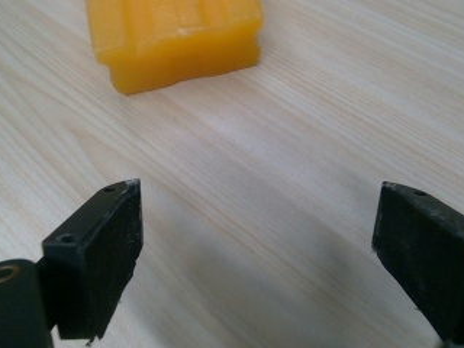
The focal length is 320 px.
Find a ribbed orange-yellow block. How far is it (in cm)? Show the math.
Location: (167, 41)
Opposite edges: (93, 47), (258, 47)
Size in pixels = 258 - 93 = 165 px
Actual size ≈ 7.0 cm
Distance from the camera = focal length * actual size / size in pixels = 320 * 7.0 / 165 = 13.6 cm
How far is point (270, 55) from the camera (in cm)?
15.6
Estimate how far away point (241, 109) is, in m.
0.146
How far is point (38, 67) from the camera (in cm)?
16.1
